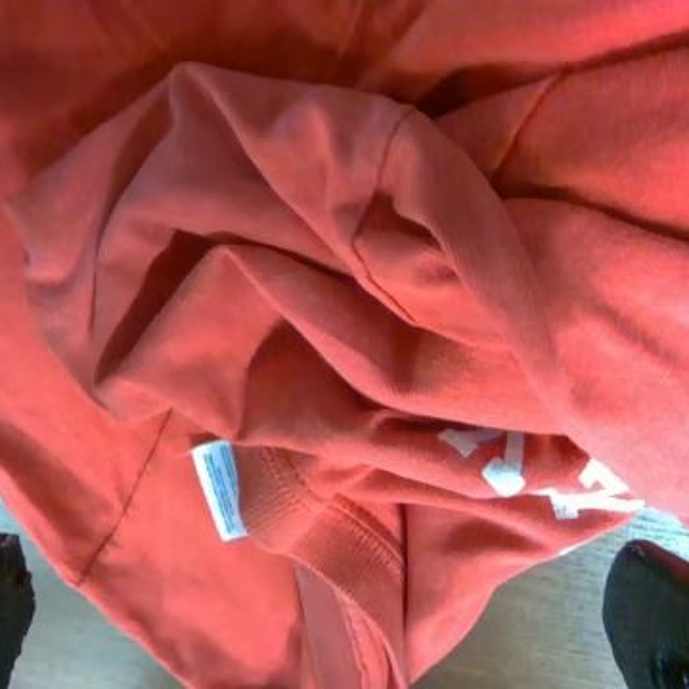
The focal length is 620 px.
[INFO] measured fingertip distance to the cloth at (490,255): 7.4 cm.
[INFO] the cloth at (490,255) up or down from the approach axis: Up.
